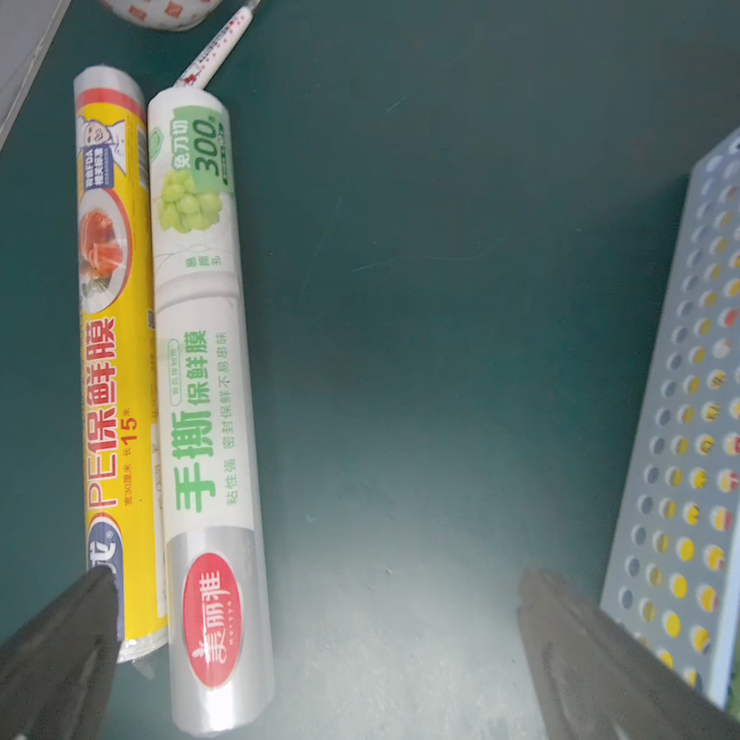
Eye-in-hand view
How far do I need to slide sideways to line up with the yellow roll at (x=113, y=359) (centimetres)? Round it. left: 11
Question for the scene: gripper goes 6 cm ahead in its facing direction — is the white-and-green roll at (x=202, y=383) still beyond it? yes
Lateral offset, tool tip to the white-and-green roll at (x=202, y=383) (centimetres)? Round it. left: 6
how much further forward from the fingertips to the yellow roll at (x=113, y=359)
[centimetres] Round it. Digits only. 13
